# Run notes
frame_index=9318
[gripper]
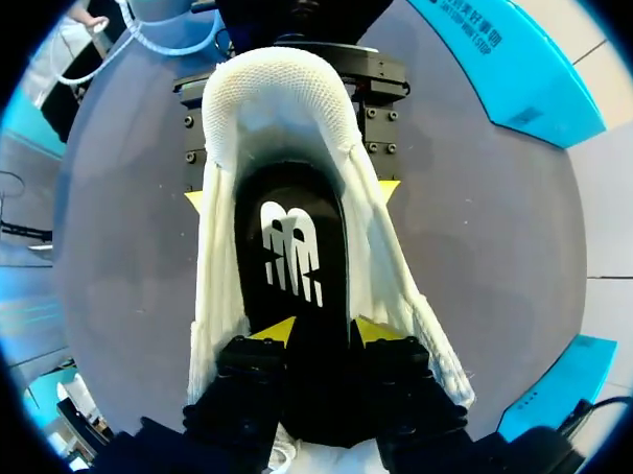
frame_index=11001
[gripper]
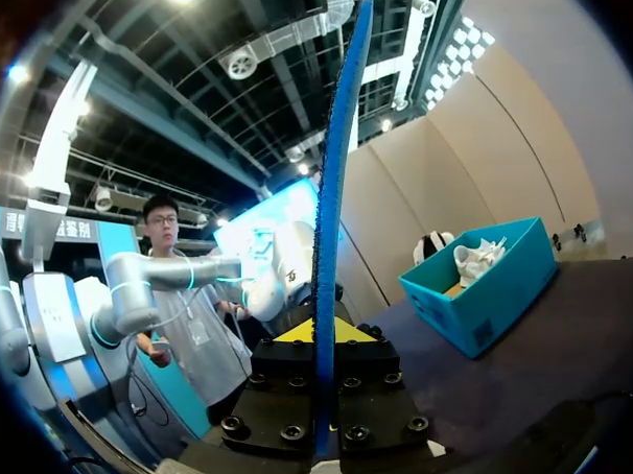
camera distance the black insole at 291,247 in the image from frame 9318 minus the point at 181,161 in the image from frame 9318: -4.4 centimeters.
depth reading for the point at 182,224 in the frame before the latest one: 15.5 centimeters.
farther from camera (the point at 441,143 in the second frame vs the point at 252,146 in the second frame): The point at 252,146 in the second frame.
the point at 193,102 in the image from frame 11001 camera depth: 329.8 centimeters.
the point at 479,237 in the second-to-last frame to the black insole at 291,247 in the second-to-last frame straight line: 17.4 centimeters.
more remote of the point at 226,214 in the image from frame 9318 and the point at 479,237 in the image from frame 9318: The point at 479,237 in the image from frame 9318.
